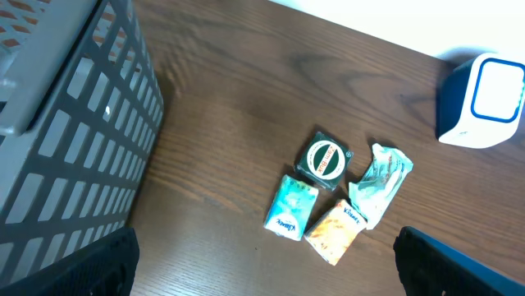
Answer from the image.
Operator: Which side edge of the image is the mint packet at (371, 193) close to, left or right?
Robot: right
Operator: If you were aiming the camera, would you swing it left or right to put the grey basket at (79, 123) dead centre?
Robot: left
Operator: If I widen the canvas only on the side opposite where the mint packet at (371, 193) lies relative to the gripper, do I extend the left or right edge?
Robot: left
